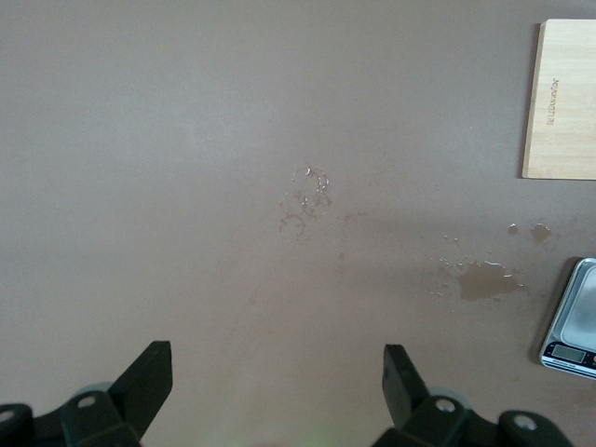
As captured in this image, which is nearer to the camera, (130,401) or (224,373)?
(130,401)

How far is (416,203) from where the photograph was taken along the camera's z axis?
0.61m

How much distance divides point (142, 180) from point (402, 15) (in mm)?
499

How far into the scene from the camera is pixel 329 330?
64.5 centimetres

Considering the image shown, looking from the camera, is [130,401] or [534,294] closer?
[130,401]

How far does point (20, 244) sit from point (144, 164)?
0.885 ft

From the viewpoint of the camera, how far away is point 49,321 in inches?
25.73

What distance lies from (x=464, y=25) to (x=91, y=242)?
71.3 cm

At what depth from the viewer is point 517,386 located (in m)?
0.66

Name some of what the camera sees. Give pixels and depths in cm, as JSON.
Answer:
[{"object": "scale", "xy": [575, 328], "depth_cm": 59.9}]

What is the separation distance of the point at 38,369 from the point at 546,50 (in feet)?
3.38

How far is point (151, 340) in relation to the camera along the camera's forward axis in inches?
25.81

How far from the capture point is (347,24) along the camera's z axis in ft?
1.85

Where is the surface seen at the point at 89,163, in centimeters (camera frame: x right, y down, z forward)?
(-35.7, -10.8, 60.6)

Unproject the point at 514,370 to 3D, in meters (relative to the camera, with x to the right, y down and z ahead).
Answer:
(0.389, 0.259, 0.651)

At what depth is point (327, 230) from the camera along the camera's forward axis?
616 mm

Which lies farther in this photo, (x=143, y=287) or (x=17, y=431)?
(x=143, y=287)

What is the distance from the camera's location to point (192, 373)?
664 mm
